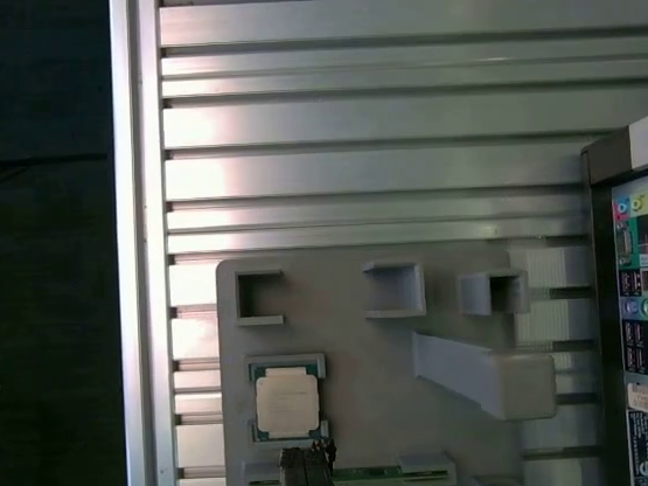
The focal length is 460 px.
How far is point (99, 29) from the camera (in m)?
1.200
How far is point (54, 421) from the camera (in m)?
1.148
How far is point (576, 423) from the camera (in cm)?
34.3
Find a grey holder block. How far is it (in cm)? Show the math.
Pixel: (500, 291)
Opposite edges: (457, 294), (527, 290)
Apparent size = √((527 − 457)² + (294 − 290)²) = 70 px
Physical size ≈ 4.6 cm
Distance from the camera = focal length × physical size / apparent size = 460 × 4.6 / 70 = 30.2 cm
